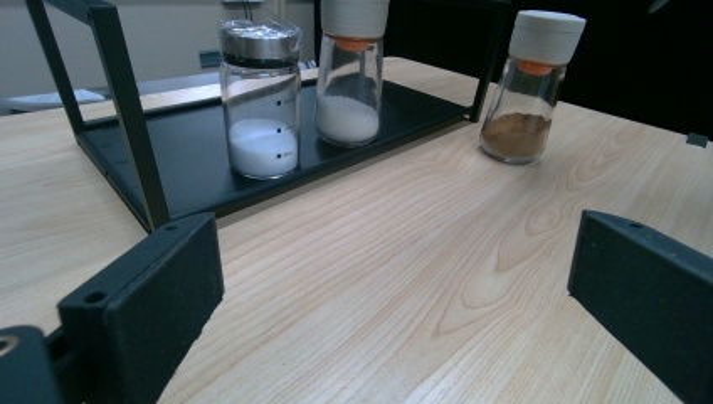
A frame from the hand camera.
How much farther off is the white-capped jar at (352, 71) than the metal-lidded jar at (261, 95)?
Answer: 72 millimeters
Is the spot at pixel (167, 145) at a shallower depth than the spot at pixel (22, 19)? True or false?
Answer: true
Range to the spot at pixel (419, 110)?
Answer: 477 millimeters
How far away does the spot at pixel (209, 324) sit from the point where this was shot?
Answer: 191 millimeters
Along the viewing direction, how far away is the spot at pixel (570, 312)?
Answer: 212 millimeters
The spot at pixel (419, 110) from the metal-lidded jar at (261, 95), distance?
Answer: 261 millimeters
farther from camera: the spot at pixel (606, 317) or the spot at pixel (523, 303)?
Answer: the spot at pixel (523, 303)
How far do you reckon the white-capped jar at (352, 71) is from the spot at pixel (523, 303)?
Answer: 244 millimeters
